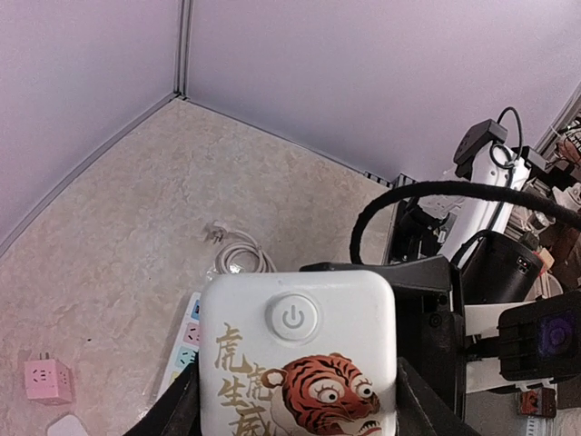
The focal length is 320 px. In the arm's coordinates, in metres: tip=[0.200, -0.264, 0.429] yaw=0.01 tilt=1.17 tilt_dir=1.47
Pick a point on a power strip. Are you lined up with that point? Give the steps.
Power strip: pixel (184, 351)
Going straight down, the gripper lands at: (295, 377)
Error right in the image ≈ -0.077 m
Error up in the image ≈ 0.110 m
Image right, in the arm's axes = (cos(yaw), sin(yaw)) = (cos(0.01), sin(0.01)) = (1.000, 0.010)
Image up, in the arm's axes = (-sin(yaw), cos(yaw)) = (-0.010, 1.000)
Move = error right × image right + error up × image up = -0.077 × (1.000, 0.010) + 0.110 × (-0.010, 1.000) = (-0.078, 0.109) m
New position = tip + move = (0.200, -0.264) + (-0.078, 0.109) = (0.122, -0.155) m
Distance to move = √((-0.078)² + 0.109²) = 0.134 m
Lined up (within 0.02 m)? 0.134 ≥ 0.02, so no
